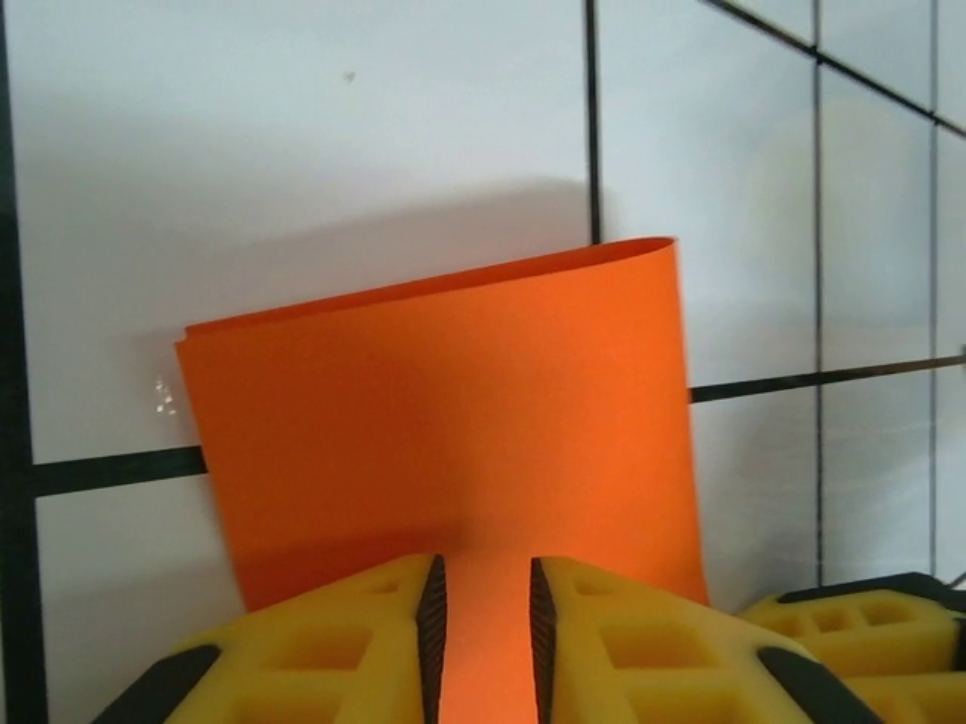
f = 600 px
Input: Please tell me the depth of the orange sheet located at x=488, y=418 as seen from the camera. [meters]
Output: 0.10 meters
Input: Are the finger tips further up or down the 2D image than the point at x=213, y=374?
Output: down
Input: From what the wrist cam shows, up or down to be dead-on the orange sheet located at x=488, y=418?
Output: up
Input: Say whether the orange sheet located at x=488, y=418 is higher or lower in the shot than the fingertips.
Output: higher
